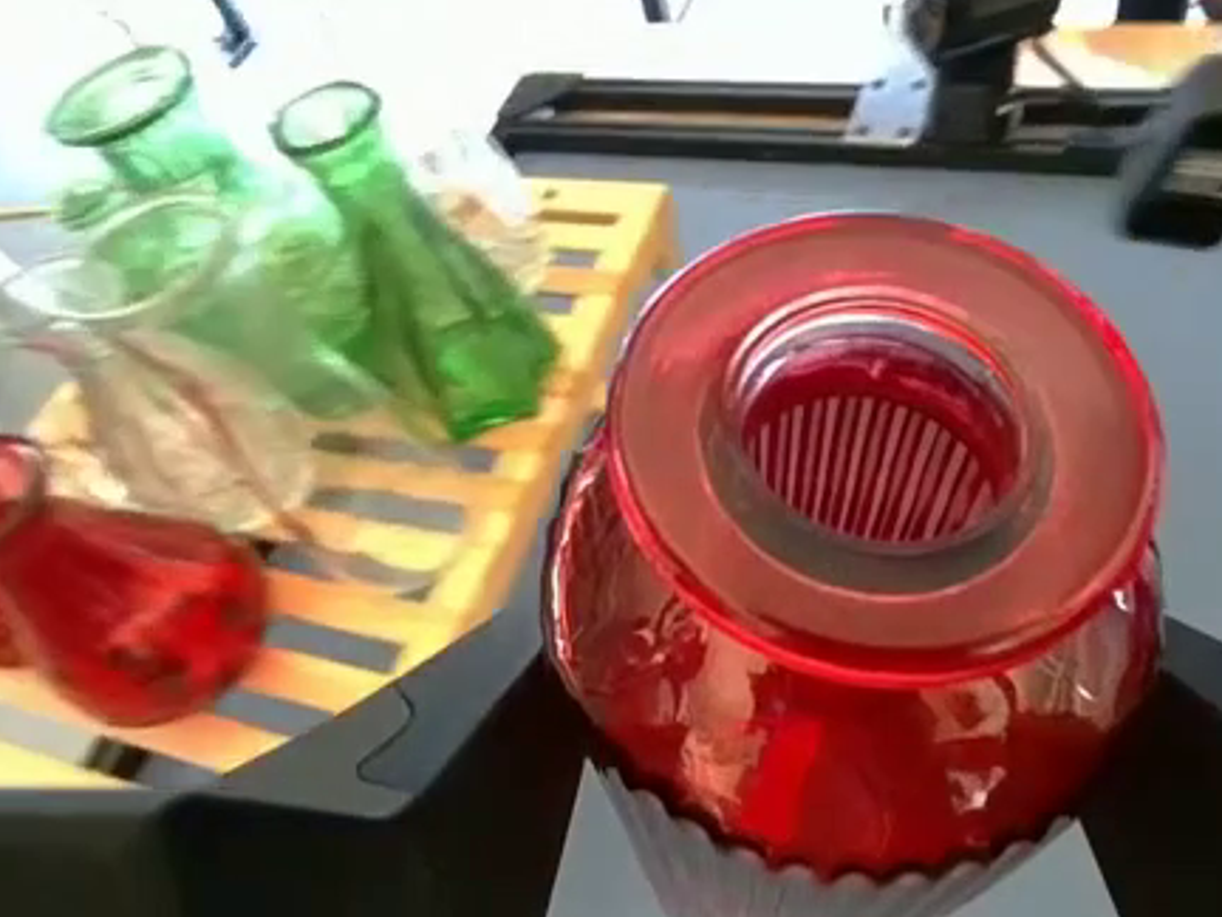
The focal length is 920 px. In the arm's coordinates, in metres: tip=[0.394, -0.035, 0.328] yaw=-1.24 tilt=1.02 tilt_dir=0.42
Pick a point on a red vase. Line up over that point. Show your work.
Red vase: at (852, 607)
Spot straight below the gripper: (811, 608)
Gap right in the image ≈ 0.005 m
Gap up in the image ≈ -0.021 m
Image right, in the arm's axes = (cos(yaw), sin(yaw)) = (cos(-1.24), sin(-1.24)) = (0.325, -0.946)
Image up, in the arm's axes = (-sin(yaw), cos(yaw)) = (0.946, 0.325)
Move = gap right × image right + gap up × image up = 0.005 × (0.325, -0.946) + (-0.021) × (0.946, 0.325) = (-0.018, -0.012) m
Goal = tip + move = (0.394, -0.035) + (-0.018, -0.012) = (0.376, -0.047) m
Distance to move = √((-0.018)² + (-0.012)²) = 0.022 m
Lined up already (within 0.02 m)? 0.022 ≥ 0.02, so no
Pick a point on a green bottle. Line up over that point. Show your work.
Green bottle: at (465, 341)
Spot straight below the gripper: (811, 608)
Gap right in the image ≈ -0.125 m
Gap up in the image ≈ 0.181 m
Image right, in the arm's axes = (cos(yaw), sin(yaw)) = (cos(-1.24), sin(-1.24)) = (0.325, -0.946)
Image up, in the arm's axes = (-sin(yaw), cos(yaw)) = (0.946, 0.325)
Move = gap right × image right + gap up × image up = -0.125 × (0.325, -0.946) + 0.181 × (0.946, 0.325) = (0.131, 0.177) m
Goal = tip + move = (0.394, -0.035) + (0.131, 0.177) = (0.525, 0.142) m
Distance to move = √(0.131² + 0.177²) = 0.220 m
Lined up already (within 0.02 m)? 0.220 ≥ 0.02, so no
